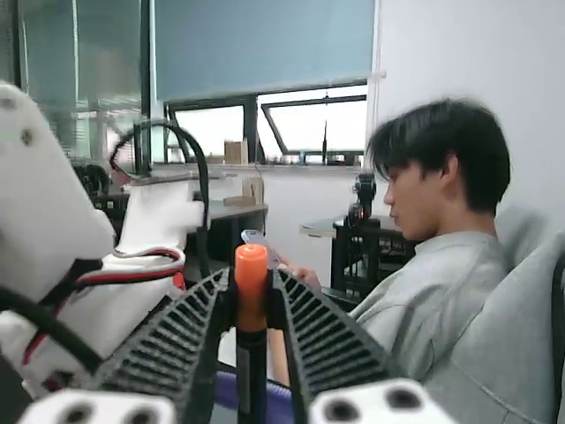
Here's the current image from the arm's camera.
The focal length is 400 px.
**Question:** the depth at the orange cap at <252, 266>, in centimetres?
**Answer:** Approximately 12.9 cm.

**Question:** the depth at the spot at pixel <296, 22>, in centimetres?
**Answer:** Approximately 231.7 cm.

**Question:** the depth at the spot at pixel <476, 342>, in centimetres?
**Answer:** Approximately 49.5 cm.

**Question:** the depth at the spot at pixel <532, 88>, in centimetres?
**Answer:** Approximately 168.9 cm.

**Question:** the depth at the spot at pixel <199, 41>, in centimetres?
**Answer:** Approximately 274.1 cm.

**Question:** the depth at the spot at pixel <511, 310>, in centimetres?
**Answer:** Approximately 48.1 cm.

